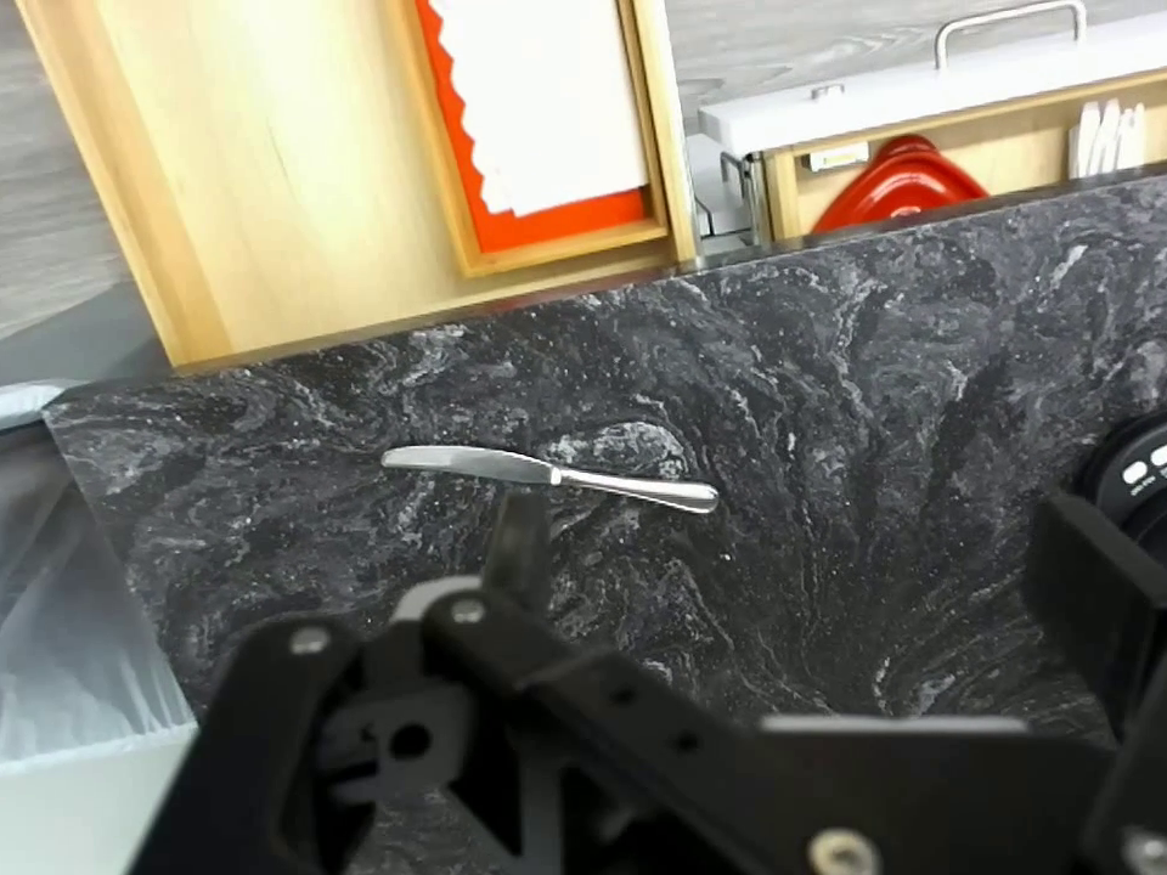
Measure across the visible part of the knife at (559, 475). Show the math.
True span ~ 22.7 cm
Edge pixels: (388, 450), (717, 499)
Span in pixels = sqrt((717 - 388)**2 + (499 - 450)**2) = 333 px
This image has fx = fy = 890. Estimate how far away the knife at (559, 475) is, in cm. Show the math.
Depth = focal length * true span / span in pixels = 890 * 22.7 / 333 = 60.7 cm
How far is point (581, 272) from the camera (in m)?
0.667
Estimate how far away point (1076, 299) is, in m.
0.588
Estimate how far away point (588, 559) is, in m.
0.638
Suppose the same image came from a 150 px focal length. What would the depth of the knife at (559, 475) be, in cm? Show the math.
Depth = focal length * true span / span in pixels = 150 * 22.7 / 333 = 10.2 cm
